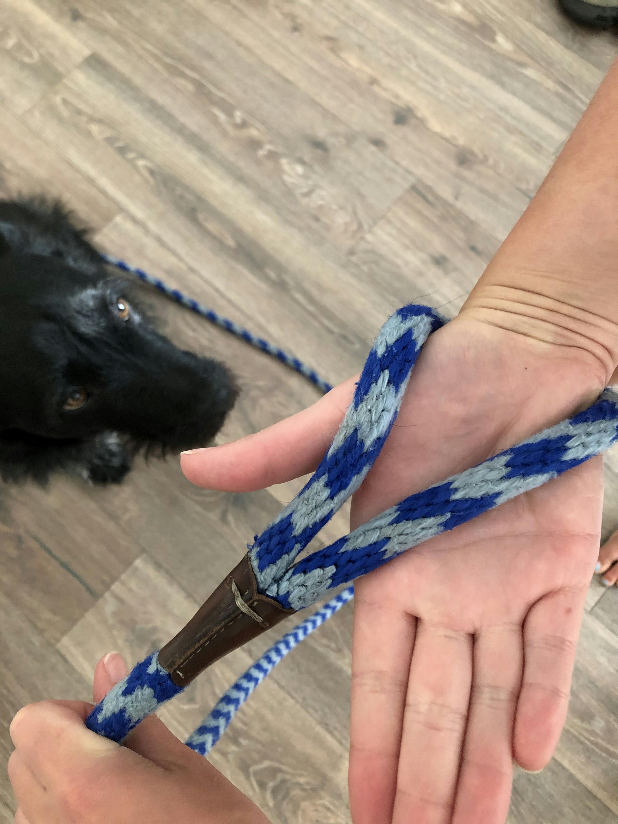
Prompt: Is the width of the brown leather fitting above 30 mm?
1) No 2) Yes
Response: 1

